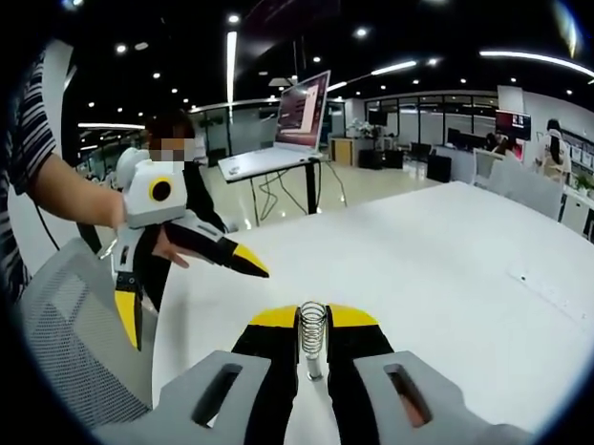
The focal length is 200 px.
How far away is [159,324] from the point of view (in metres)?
0.226

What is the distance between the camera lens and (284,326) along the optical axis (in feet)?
0.276

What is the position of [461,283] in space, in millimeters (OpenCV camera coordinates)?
(269, 102, 240)

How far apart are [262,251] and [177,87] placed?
206.73 inches

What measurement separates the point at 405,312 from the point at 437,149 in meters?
4.899

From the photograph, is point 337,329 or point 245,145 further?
point 245,145

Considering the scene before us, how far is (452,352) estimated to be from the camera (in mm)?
145

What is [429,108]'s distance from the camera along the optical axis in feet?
12.077

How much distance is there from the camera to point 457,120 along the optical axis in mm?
3122

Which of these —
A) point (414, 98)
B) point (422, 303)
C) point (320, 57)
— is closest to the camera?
point (422, 303)

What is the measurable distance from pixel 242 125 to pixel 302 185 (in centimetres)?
283.9

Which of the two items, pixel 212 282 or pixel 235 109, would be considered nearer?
pixel 212 282

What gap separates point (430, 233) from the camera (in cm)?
39.6

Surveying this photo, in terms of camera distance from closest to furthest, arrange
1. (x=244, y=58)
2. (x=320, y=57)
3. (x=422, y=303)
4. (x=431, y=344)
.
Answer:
1. (x=431, y=344)
2. (x=422, y=303)
3. (x=244, y=58)
4. (x=320, y=57)

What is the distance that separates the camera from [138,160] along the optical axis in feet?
0.533

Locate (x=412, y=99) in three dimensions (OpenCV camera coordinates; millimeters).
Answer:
(2991, -3227, 3964)

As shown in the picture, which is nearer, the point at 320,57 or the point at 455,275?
the point at 455,275

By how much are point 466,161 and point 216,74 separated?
5875 millimetres

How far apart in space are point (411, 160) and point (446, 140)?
1.098m

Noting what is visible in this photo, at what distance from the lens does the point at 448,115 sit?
329.0cm

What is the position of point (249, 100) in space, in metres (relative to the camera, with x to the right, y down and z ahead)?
(-1.304, -3.263, 4.645)

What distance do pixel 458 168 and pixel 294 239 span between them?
465.6 cm

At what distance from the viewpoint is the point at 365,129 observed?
4.627m
